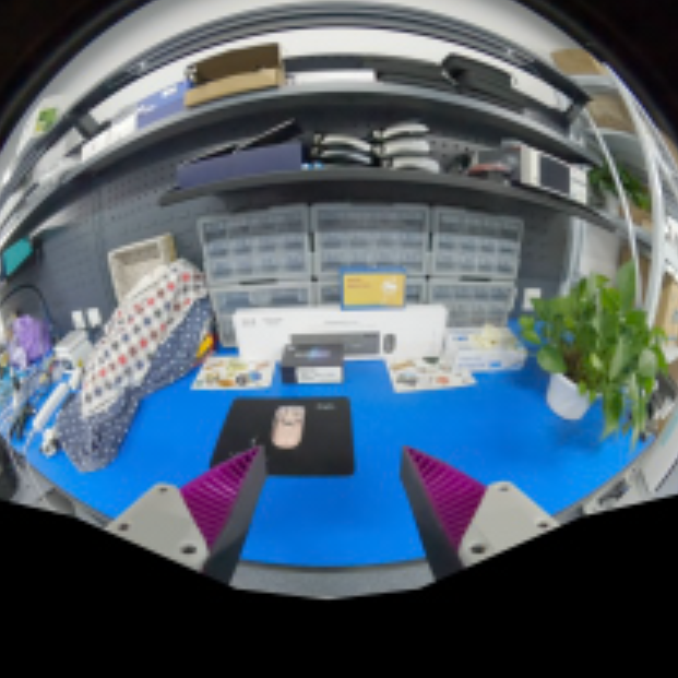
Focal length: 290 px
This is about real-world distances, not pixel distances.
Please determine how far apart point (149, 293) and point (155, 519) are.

750mm

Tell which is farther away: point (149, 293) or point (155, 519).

Point (149, 293)

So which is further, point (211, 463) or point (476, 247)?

Point (476, 247)

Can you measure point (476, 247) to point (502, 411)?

417mm

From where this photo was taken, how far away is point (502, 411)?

545mm

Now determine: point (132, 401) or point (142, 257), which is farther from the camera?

Point (142, 257)

